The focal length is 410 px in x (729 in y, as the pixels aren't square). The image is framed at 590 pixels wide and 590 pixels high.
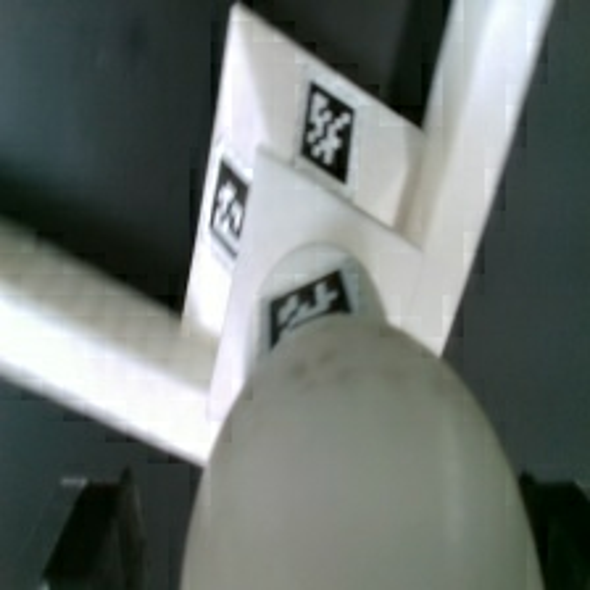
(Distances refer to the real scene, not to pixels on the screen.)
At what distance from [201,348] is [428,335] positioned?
0.330 ft

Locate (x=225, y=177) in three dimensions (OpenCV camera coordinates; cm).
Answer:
(-3.1, -2.6, 17.2)

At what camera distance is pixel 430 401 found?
6.5cm

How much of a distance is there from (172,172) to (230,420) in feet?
0.415

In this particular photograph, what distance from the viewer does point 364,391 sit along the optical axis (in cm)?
6.3

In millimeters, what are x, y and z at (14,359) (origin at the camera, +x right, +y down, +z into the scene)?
(-112, 15, 164)

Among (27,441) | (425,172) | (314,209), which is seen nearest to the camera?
(314,209)

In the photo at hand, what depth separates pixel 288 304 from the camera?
109mm

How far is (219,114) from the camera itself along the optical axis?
0.558ft

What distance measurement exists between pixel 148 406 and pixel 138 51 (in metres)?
0.083

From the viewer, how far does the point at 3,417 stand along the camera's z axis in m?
0.204

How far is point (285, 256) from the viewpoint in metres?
0.122

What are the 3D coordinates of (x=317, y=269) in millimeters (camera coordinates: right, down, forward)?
(5, -3, 115)

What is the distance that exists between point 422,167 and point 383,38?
0.116 feet

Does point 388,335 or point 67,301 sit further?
point 67,301

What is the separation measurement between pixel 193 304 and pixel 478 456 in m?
0.145

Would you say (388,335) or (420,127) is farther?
(420,127)

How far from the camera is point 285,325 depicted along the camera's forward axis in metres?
0.104

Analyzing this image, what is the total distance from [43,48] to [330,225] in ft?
0.415

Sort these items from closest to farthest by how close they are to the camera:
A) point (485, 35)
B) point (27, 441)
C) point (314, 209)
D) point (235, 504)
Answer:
point (235, 504)
point (314, 209)
point (485, 35)
point (27, 441)

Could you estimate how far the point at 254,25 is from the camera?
16.3 centimetres

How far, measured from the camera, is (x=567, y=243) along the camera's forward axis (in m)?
0.207

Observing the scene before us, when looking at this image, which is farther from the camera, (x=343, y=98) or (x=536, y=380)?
(x=536, y=380)
